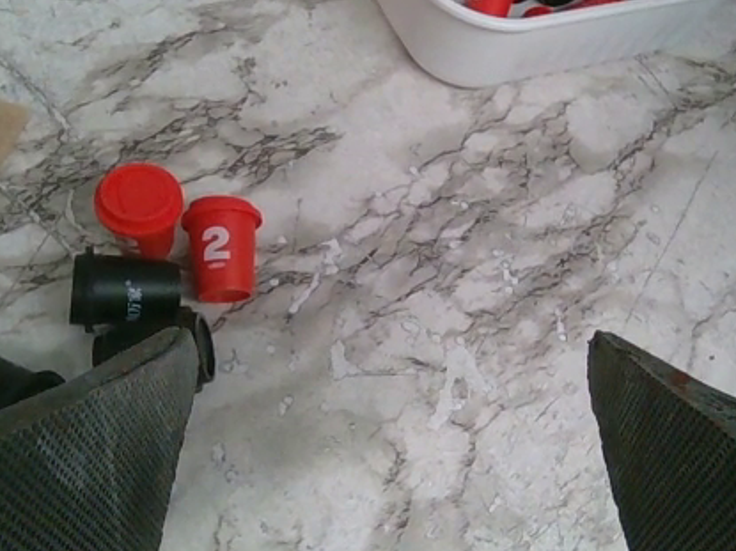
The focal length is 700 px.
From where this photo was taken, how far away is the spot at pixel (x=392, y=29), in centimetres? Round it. Maybe 43 cm.
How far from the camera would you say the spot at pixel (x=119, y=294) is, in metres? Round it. Roughly 0.29 m from the viewpoint.
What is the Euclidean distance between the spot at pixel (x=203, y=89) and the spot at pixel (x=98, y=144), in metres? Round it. About 0.06 m apart.
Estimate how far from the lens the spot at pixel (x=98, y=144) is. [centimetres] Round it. Roughly 35 cm from the viewpoint.
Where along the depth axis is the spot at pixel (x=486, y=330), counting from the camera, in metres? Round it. Approximately 0.34 m.
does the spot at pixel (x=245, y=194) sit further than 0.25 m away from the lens Yes.
